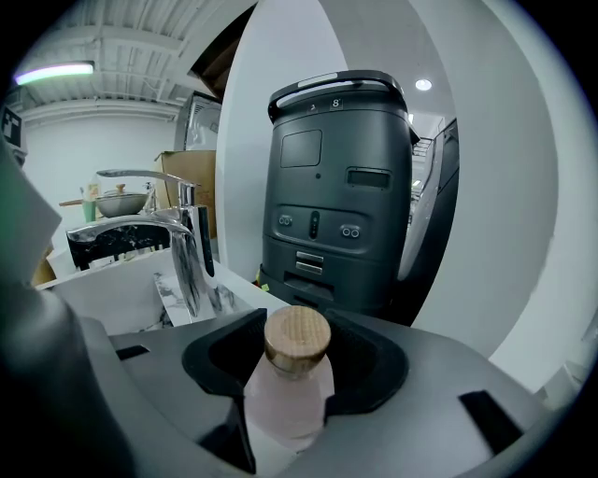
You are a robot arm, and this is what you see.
What's the straight distance from pixel [301, 291] over to pixel [325, 196] (mm)? A rough figure will do.
=> 369 mm.
Is it the case that the tall black machine at [336, 187] is closer to the camera than pixel [301, 291]? Return a boolean.
=> True
From the camera, how far is pixel [348, 153] (mm)? A rough figure will do.
=> 364 mm.
Guess how far pixel [325, 196] is from the lens. (in mm) A rough figure will do.
=> 422 mm.
how far away is pixel [214, 138] from the camera in this shot
(in mm) A rough figure will do.
=> 1141 mm.
